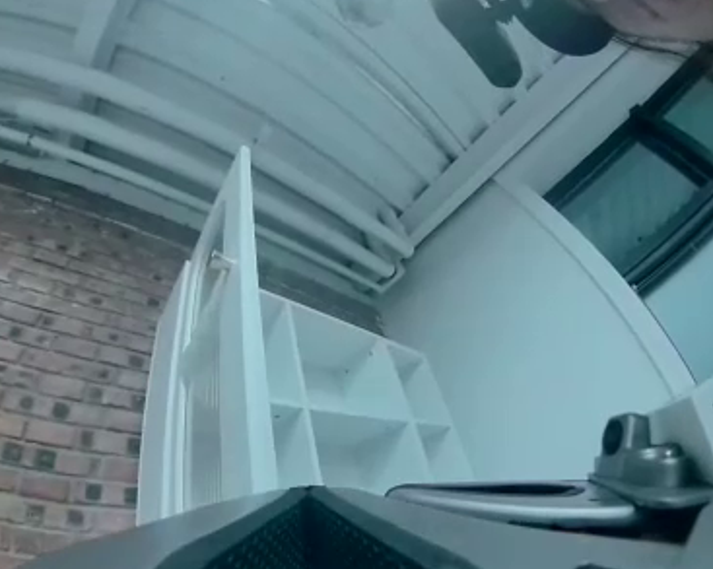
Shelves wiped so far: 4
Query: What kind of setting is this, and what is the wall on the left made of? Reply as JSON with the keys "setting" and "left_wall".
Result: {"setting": "indoor room", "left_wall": "brick"}
Query: Compute the depth difference, the spot at x=323, y=432 minus the spot seen at x=228, y=336. Give it in millimeters. Use a full sentence.
Result: Seen from the camera, the spot at x=323, y=432 lies further off than the spot seen at x=228, y=336 by about 470 millimeters.
Query: Given 3000 millimeters, is the spot at x=286, y=259 nearer the camera than that? Write 1 for yes and 0 for no.
Result: 1
Query: How much farther from the camera is the spot at x=537, y=257 than the spot at x=61, y=474 (millimeters)? Use a full sentence.
Result: The depth gap between the spot at x=61, y=474 and the farther spot at x=537, y=257 is 1008 millimeters.
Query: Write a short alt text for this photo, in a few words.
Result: Tilted upward view of a room with white shelves
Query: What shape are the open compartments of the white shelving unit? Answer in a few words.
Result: Rectangular, box-like
Query: Pick the nearer of the spot at x=463, y=249 and the spot at x=191, y=164. Use a full sentence.
Result: Between the spot at x=463, y=249 and the spot at x=191, y=164, the one more in the foreground is the spot at x=191, y=164.
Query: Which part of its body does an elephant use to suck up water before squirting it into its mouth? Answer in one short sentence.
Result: An elephant uses its trunk to suck up water.
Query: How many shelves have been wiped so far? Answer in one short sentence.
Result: So far, 4 shelves have been wiped.
